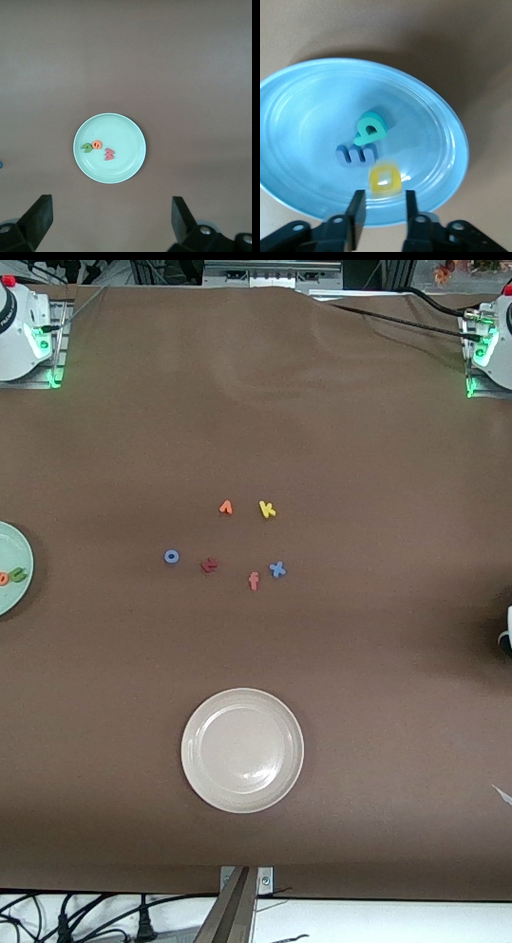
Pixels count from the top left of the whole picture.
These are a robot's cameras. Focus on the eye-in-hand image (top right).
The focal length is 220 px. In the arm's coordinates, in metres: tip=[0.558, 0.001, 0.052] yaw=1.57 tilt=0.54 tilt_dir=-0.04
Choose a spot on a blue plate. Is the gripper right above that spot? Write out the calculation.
Blue plate: at (285, 118)
Going straight down, the gripper lands at: (386, 187)
Error right in the picture ~ -0.086 m
Error up in the picture ~ 0.042 m
Picture right, in the arm's axes = (cos(yaw), sin(yaw)) = (cos(1.57), sin(1.57)) = (0.001, 1.000)
Picture up, in the arm's axes = (-sin(yaw), cos(yaw)) = (-1.000, 0.001)
Move = error right * picture right + error up * picture up = -0.086 * (0.001, 1.000) + 0.042 * (-1.000, 0.001) = (-0.042, -0.086) m
New position = tip + move = (0.558, 0.001) + (-0.042, -0.086) = (0.516, -0.085) m
Distance to move = sqrt((-0.042)**2 + (-0.086)**2) = 0.096 m
Lined up (within 0.02 m)? 0.096 >= 0.02, so no
